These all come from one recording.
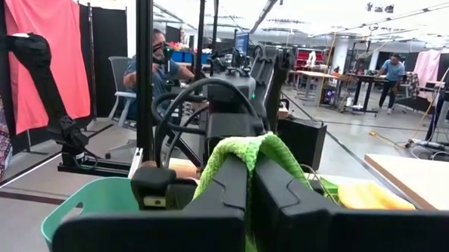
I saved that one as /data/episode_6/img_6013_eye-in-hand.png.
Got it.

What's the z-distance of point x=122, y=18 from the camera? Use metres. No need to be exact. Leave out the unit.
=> 3.6
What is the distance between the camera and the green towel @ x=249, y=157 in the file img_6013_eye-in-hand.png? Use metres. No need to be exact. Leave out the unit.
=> 0.1
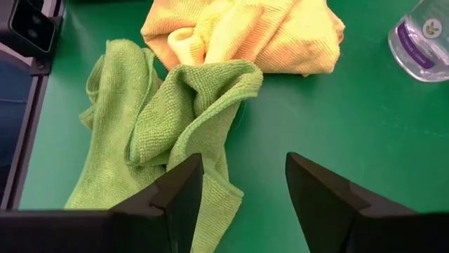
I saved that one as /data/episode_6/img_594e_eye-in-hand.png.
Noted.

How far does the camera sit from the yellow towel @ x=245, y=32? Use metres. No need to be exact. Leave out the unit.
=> 0.2
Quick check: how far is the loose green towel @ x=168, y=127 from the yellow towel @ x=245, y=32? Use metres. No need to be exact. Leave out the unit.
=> 0.1
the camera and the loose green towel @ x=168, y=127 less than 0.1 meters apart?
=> No
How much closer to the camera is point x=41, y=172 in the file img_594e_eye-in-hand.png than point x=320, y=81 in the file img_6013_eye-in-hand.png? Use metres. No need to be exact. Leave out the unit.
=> 5.4
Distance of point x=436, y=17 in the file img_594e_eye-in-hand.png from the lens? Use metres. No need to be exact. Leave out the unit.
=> 0.2
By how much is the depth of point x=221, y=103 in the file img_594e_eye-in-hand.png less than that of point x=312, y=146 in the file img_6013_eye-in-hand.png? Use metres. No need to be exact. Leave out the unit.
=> 2.6
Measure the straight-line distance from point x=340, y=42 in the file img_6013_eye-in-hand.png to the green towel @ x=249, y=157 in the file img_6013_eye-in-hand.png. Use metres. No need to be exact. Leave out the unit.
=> 6.2
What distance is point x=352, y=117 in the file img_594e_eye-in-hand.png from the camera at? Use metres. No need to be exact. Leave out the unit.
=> 0.2
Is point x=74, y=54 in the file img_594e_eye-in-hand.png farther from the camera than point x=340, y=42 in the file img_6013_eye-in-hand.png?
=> No
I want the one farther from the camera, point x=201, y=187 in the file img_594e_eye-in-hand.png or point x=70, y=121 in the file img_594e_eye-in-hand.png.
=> point x=70, y=121 in the file img_594e_eye-in-hand.png
